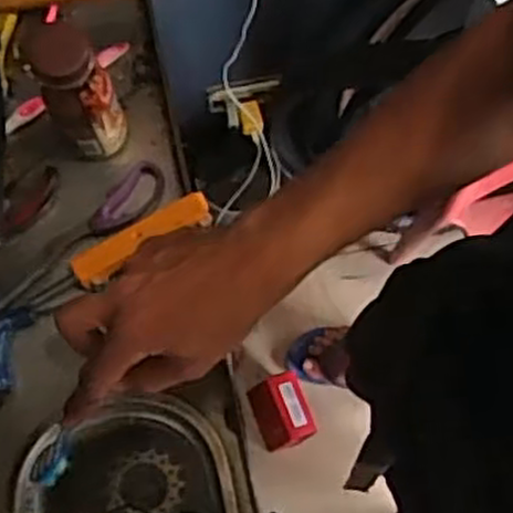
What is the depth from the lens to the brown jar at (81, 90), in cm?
61.1
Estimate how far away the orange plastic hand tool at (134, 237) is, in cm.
62.0
